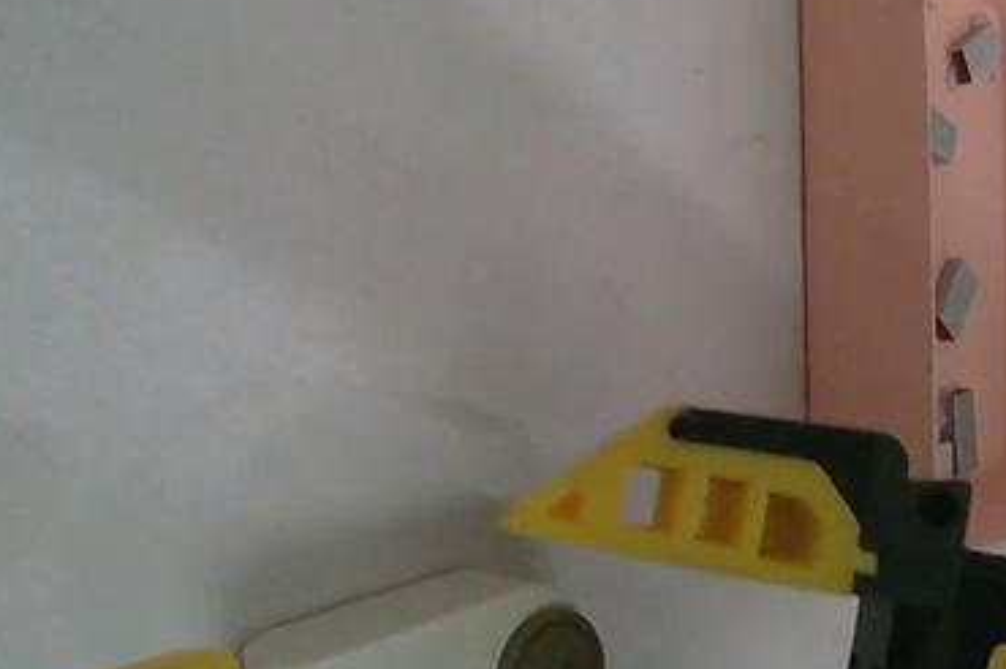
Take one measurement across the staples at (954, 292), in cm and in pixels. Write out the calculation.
Actual span ≈ 2.7 cm
Edge pixels: (943, 338), (963, 259)
Span in the image = √((963 - 943)² + (338 - 259)²) = 81 px
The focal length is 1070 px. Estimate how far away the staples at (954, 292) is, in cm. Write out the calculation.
Distance from the camera = focal length × actual span / span in the image = 1070 × 2.7 / 81 = 35.7 cm
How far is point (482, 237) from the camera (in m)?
0.228
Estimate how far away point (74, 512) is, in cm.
17.2
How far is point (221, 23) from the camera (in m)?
0.190
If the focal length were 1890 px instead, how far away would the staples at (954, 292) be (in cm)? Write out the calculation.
Distance from the camera = focal length × actual span / span in the image = 1890 × 2.7 / 81 = 63.0 cm
